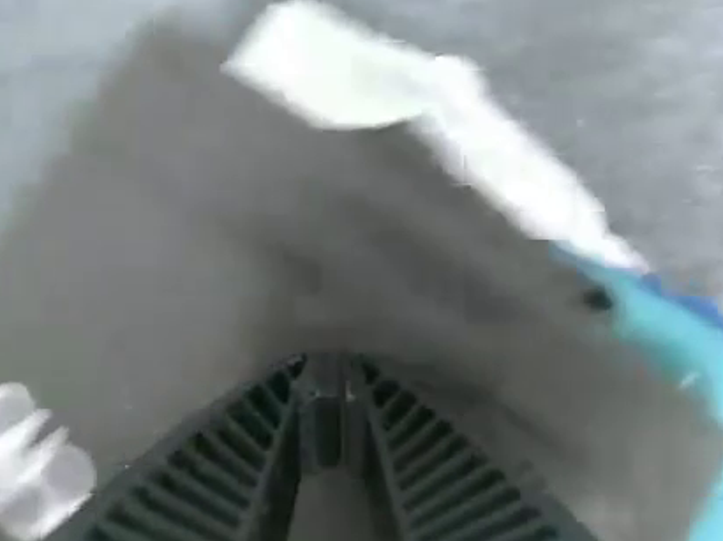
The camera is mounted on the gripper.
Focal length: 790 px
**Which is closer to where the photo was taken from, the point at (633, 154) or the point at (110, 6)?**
the point at (110, 6)

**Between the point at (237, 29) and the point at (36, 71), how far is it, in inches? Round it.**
2 inches

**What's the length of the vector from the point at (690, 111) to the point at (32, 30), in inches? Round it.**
7 inches

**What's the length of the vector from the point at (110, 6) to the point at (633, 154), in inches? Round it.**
6 inches

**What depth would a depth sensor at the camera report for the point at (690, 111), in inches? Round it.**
9 inches

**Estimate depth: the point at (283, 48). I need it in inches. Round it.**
7 inches

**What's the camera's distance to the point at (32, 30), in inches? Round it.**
7 inches

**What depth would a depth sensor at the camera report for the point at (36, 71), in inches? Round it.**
7 inches

